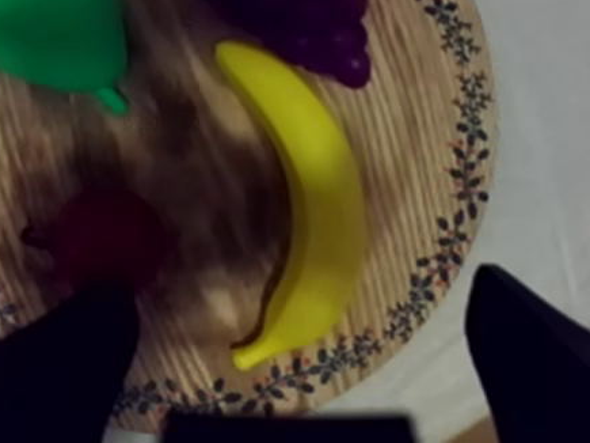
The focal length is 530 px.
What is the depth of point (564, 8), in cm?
29.2
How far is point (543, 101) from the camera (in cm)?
29.3
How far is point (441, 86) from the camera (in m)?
0.258
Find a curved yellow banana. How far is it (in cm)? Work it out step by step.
Location: (315, 290)
Endpoints: (286, 66), (302, 345)
Size in pixels = sqrt((302 - 286)^2 + (345 - 66)^2) = 279 px
Actual size: about 12.2 cm
Depth = focal length * actual size / size in pixels = 530 * 12.2 / 279 = 23.2 cm
